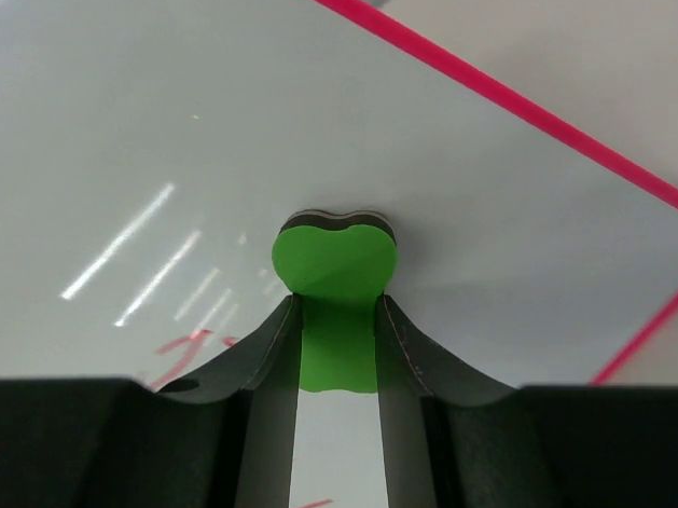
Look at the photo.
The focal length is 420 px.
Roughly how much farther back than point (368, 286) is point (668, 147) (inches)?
approx. 1.8 inches

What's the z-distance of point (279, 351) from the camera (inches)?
approx. 3.8 inches

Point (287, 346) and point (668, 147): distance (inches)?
approx. 7.9 inches

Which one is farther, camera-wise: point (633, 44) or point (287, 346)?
point (633, 44)

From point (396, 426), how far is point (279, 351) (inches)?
approx. 1.2 inches

